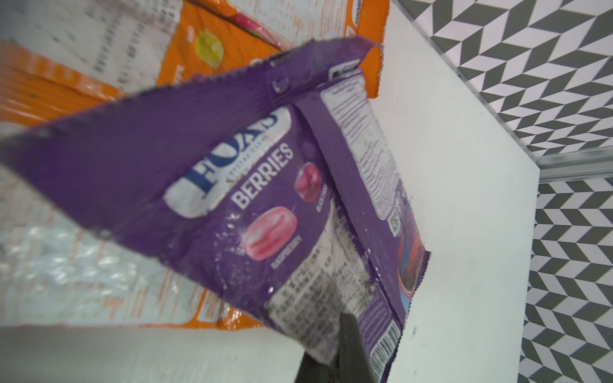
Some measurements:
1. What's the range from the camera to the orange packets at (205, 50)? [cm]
8.9 cm
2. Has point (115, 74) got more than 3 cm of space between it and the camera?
yes
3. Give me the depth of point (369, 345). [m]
0.106 m
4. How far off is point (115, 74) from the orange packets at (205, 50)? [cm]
3.3 cm
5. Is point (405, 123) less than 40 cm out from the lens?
yes
